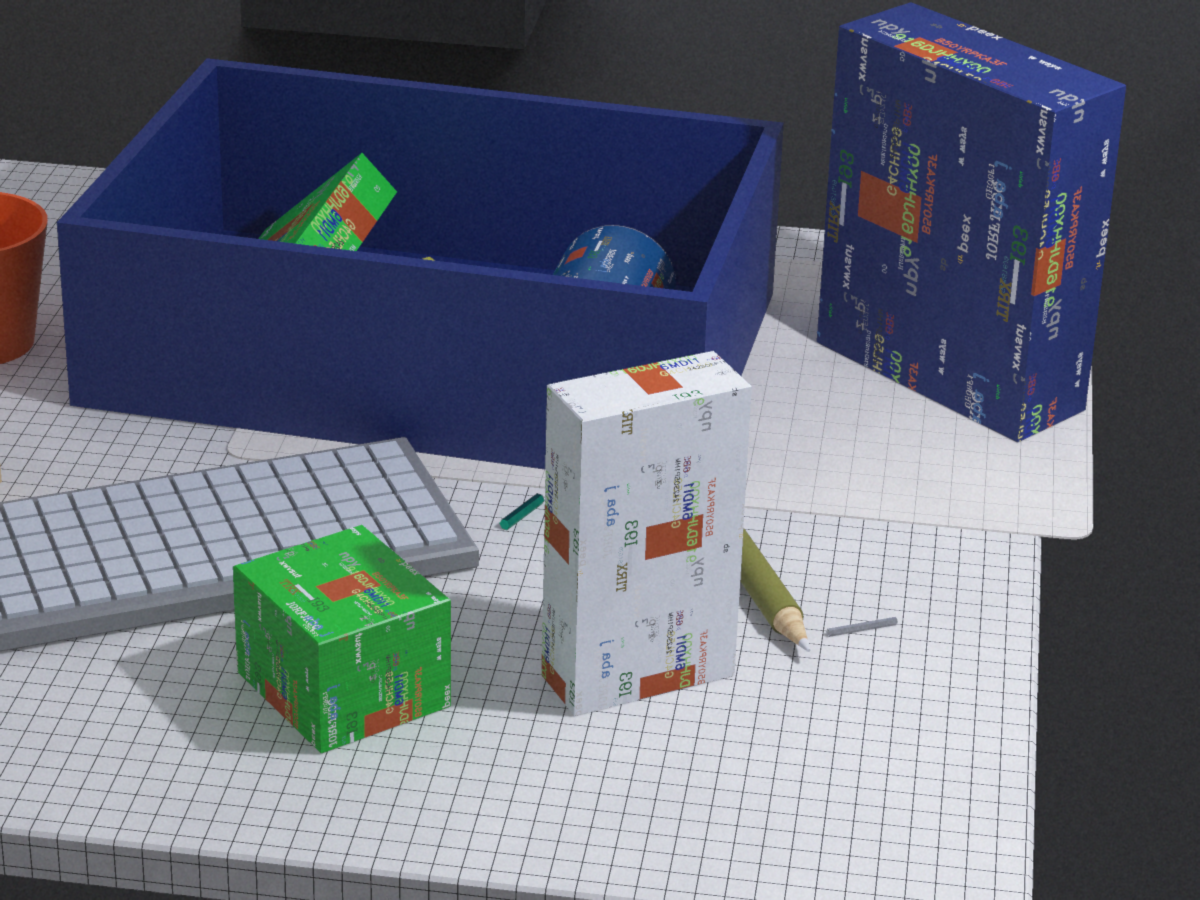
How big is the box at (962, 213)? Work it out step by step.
Physical span ≈ 22.4 cm
Opposite edges: (939, 403), (985, 31)
Span in pixels = √((985 − 939)² + (403 − 31)²) = 375 px
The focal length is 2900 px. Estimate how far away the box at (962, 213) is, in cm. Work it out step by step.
Distance = focal length × physical span / span in pixels = 2900 × 22.4 / 375 = 173.2 cm
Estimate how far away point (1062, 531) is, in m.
1.629
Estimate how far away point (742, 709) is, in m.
1.471
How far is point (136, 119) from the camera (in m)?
4.022
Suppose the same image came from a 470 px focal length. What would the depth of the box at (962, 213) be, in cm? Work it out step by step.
Distance = focal length × physical span / span in pixels = 470 × 22.4 / 375 = 28.1 cm
